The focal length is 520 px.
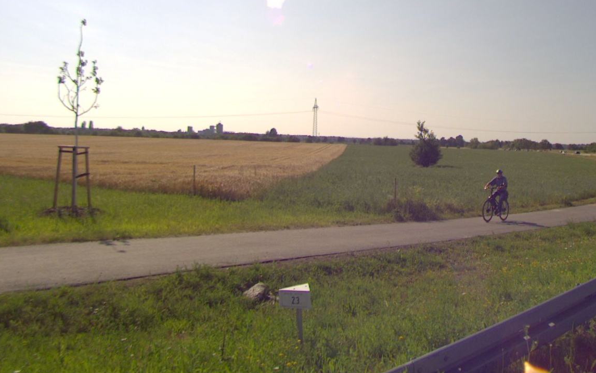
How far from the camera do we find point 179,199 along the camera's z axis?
19088 mm

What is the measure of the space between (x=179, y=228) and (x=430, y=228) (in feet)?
21.2

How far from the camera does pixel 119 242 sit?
1025 centimetres

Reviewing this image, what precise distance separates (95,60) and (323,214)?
7551mm

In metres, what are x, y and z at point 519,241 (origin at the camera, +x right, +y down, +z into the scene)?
(5.37, 1.30, 12.03)

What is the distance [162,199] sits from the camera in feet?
60.1

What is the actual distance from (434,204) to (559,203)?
32.6ft

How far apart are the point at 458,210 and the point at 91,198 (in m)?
12.8

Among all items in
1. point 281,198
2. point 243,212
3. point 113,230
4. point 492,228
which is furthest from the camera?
point 281,198

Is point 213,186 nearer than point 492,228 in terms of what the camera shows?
No

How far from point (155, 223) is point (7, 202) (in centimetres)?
606

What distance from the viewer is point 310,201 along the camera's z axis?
18343 mm

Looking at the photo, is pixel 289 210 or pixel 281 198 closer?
pixel 289 210

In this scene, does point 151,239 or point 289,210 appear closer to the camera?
point 151,239

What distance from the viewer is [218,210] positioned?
16.5 m

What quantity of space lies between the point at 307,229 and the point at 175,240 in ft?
11.2

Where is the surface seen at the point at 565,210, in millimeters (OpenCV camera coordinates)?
(11750, 1059, 21512)

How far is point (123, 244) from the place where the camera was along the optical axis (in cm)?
1020

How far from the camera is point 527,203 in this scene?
22.8m

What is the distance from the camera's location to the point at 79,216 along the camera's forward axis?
1418 centimetres

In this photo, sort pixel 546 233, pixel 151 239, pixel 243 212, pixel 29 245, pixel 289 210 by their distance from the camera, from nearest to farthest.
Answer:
pixel 29 245 → pixel 151 239 → pixel 546 233 → pixel 243 212 → pixel 289 210

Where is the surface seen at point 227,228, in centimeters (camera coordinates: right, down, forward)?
(-162, 93, 1258)

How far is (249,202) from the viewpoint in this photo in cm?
1834
